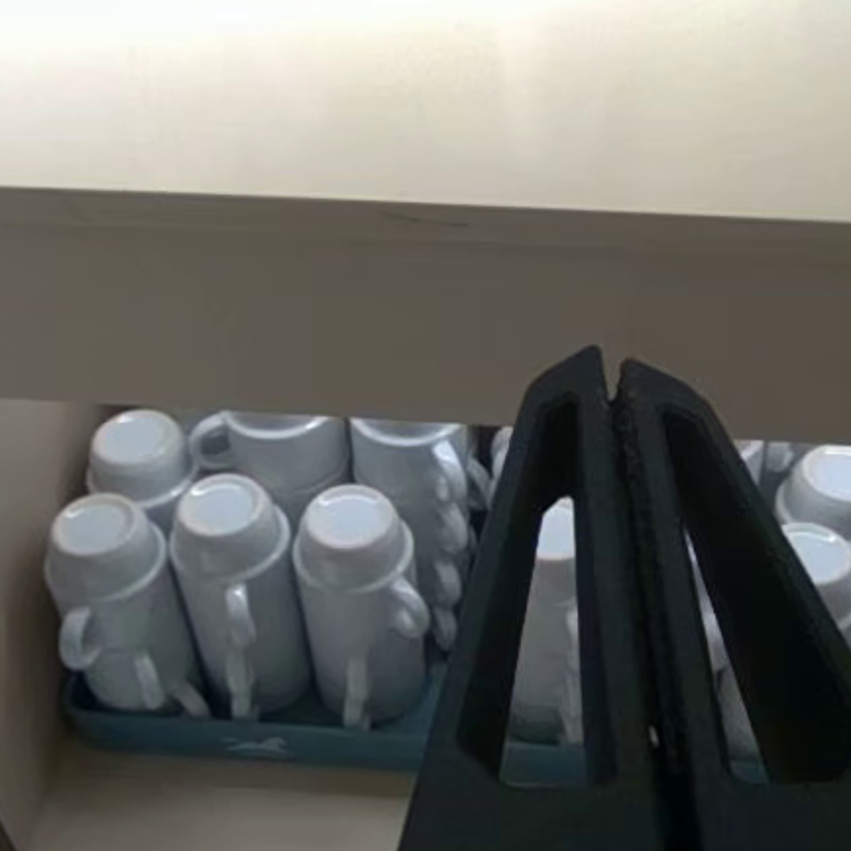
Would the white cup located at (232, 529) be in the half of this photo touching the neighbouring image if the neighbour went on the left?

Yes

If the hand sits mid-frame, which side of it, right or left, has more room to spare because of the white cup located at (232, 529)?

Right

